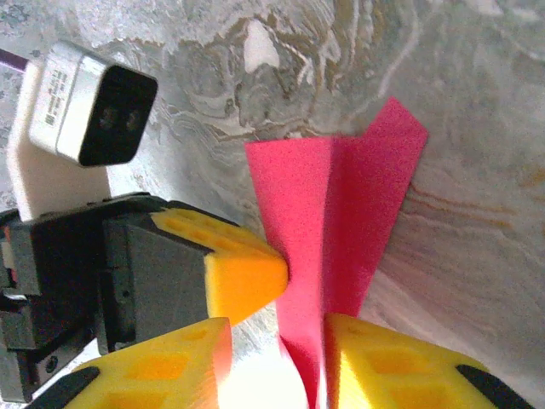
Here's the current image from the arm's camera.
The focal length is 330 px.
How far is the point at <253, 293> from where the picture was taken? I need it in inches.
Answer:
roughly 5.4 inches
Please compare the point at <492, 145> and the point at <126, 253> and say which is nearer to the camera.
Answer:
the point at <492, 145>
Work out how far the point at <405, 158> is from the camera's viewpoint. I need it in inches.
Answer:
roughly 3.5 inches
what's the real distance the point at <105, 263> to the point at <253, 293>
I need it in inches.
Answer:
roughly 2.5 inches
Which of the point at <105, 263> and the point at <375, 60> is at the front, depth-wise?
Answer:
the point at <375, 60>
